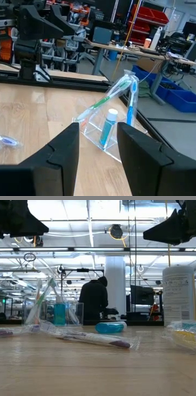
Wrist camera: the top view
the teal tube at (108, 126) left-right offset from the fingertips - Right: 5.3 centimetres.
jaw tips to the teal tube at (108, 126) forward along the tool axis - 26.0 centimetres.
